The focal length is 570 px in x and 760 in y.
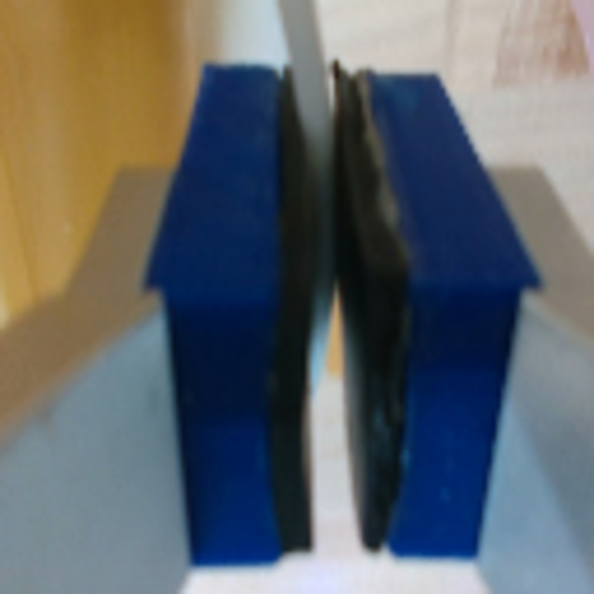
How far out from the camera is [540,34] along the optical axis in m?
0.222

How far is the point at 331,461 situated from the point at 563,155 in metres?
0.175

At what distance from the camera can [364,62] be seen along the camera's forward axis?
22.6 centimetres

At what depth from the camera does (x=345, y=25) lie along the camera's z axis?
0.219 m

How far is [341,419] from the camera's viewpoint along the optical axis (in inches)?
12.60

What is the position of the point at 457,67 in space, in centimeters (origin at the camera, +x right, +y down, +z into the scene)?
(6.3, -6.7, 22.8)

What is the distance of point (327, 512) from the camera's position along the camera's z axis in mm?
358

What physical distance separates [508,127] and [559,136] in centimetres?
2.2

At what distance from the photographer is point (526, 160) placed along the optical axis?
247 mm

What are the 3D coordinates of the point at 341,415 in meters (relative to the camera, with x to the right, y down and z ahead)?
(0.024, 0.050, 0.319)

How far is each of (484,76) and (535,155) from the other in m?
0.038

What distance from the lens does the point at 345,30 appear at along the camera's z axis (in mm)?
220

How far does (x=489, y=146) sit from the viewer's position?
24.4 centimetres

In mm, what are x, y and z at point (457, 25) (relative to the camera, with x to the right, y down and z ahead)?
(61, -77, 220)

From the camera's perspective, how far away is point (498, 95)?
0.233 metres
